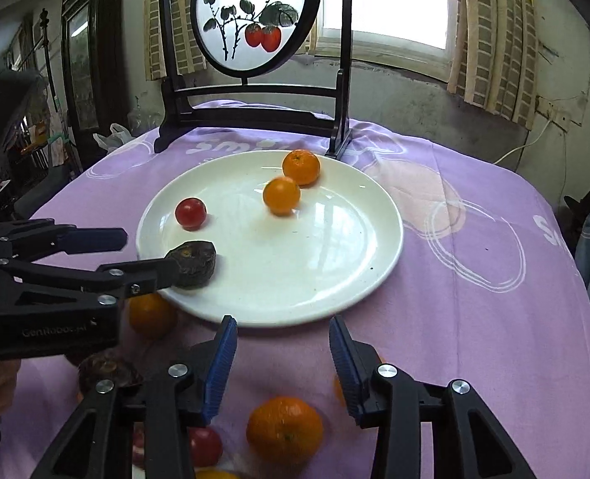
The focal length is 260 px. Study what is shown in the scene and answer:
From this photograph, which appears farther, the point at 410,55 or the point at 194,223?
the point at 410,55

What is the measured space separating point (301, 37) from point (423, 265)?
31.8 centimetres

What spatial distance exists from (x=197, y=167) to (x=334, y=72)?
2.679 feet

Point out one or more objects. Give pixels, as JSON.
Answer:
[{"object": "painted round screen", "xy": [255, 24]}, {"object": "bright window", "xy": [390, 7]}]

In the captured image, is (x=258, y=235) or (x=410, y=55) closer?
(x=258, y=235)

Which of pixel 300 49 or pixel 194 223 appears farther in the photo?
pixel 300 49

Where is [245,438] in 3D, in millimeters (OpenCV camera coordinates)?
(-30, 123, 122)

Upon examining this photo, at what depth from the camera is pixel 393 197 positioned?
30.2cm

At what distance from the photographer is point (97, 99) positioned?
37.58 inches

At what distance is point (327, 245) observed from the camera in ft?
0.784

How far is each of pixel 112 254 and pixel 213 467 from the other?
0.773 ft

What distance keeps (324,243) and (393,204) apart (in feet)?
0.271

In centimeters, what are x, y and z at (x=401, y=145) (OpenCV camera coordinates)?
(19.4, -17.3, 41.6)

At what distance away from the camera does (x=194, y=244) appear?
0.202m

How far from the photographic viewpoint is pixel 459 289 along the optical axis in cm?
20.3

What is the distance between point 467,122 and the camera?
2.408ft

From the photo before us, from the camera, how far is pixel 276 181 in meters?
0.259

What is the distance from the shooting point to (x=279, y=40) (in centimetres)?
28.4
